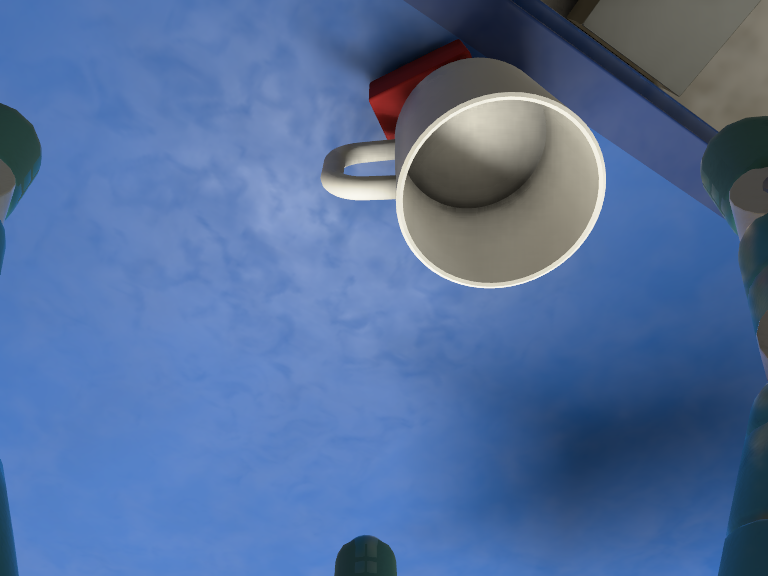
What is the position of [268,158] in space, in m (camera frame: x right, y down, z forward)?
(-0.075, -0.084, 0.383)

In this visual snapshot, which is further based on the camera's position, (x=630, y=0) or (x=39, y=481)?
(x=630, y=0)

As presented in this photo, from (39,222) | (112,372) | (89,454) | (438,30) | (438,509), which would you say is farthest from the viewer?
(438,509)

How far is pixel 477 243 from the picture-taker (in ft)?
1.04

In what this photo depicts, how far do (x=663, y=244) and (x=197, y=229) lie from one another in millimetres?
328

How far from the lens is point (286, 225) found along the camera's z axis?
40.8 centimetres

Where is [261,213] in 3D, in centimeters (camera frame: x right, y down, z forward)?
(-8.4, -5.1, 40.3)

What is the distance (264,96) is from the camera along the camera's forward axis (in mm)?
363

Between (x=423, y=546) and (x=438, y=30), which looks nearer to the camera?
(x=438, y=30)

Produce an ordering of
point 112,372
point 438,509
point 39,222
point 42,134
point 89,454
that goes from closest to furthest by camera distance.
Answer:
point 42,134 → point 39,222 → point 112,372 → point 89,454 → point 438,509

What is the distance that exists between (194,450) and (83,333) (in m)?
0.14

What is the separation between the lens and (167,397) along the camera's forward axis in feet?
1.60

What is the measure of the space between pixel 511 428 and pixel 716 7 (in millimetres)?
820

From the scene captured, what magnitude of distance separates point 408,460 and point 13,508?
14.74 inches

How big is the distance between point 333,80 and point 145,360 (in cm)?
26.5

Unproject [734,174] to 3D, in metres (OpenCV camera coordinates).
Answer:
(0.060, -0.019, 0.101)

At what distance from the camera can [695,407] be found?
0.50 m

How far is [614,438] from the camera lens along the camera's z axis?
519mm

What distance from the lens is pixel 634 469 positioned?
21.25 inches

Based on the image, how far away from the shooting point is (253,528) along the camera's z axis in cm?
57.5

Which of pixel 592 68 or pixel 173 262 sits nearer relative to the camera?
pixel 592 68

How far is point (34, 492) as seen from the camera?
54.4 cm

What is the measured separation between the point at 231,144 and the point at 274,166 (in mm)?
30
